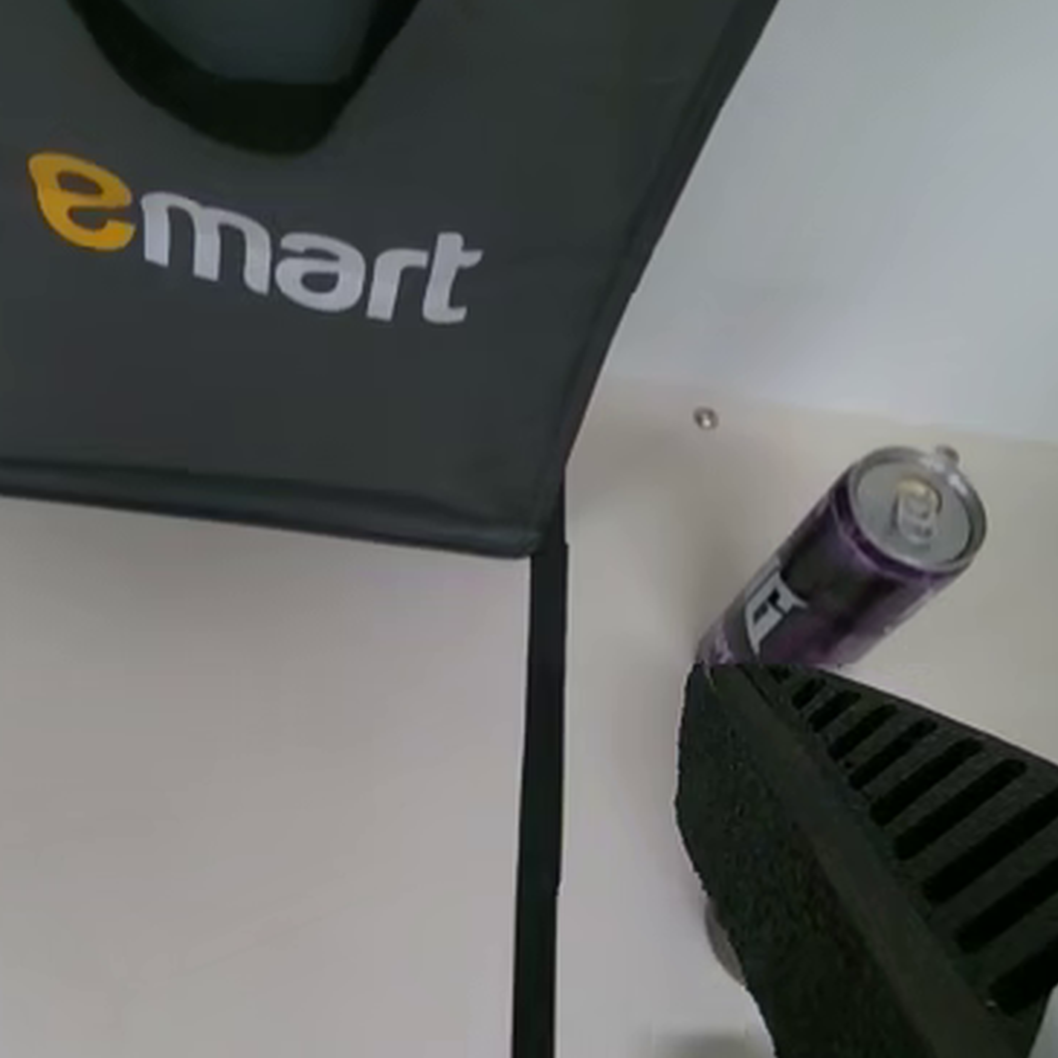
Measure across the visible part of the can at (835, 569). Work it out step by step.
Physical size ≈ 5.4 cm
Opposite edges: (798, 525), (888, 631)
Size in the image = √((888 - 798)² + (631 - 525)²) = 139 px
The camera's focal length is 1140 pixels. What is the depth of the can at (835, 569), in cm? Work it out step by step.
Depth = focal length × physical size / size in the image = 1140 × 5.4 / 139 = 44.3 cm
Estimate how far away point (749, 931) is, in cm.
9.7
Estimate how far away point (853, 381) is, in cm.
62.0
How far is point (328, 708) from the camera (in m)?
0.521
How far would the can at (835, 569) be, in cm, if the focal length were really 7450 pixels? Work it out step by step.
Depth = focal length × physical size / size in the image = 7450 × 5.4 / 139 = 289.4 cm
